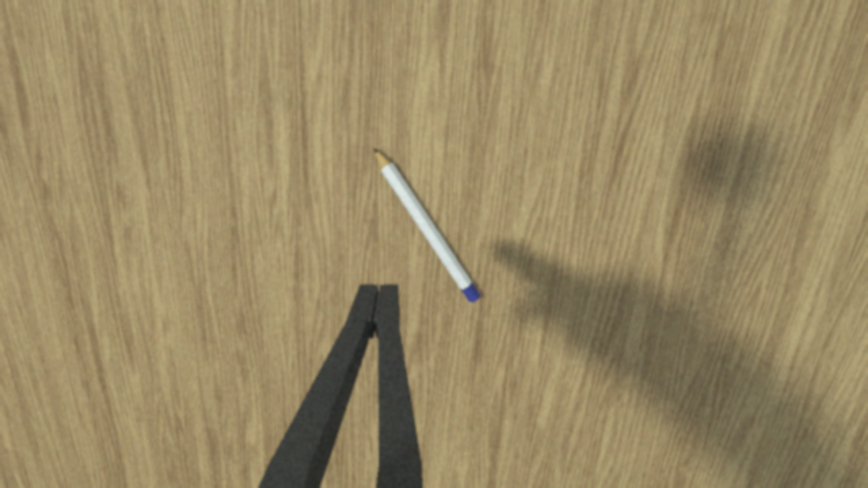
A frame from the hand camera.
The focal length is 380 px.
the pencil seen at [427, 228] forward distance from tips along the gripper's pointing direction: 4.3 inches.
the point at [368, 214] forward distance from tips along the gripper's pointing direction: 4.9 inches.
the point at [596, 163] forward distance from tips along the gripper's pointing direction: 4.6 inches.
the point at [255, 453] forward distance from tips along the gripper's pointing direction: 2.9 inches.
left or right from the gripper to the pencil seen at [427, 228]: Right.
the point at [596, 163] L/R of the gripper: Right.
